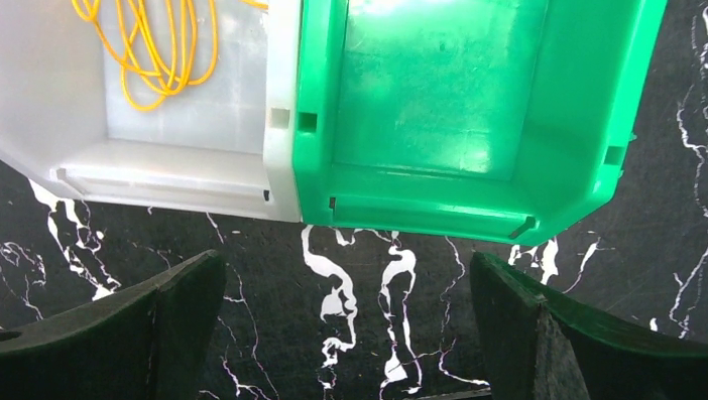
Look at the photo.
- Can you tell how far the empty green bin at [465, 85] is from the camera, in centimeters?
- ~22.5 cm
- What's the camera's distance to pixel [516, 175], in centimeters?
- ~23.2 cm
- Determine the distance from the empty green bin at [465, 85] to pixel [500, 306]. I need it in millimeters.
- ~143 mm
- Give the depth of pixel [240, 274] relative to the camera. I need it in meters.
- ~0.262 m
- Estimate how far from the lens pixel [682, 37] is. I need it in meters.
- ~0.217 m
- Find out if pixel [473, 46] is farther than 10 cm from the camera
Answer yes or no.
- yes
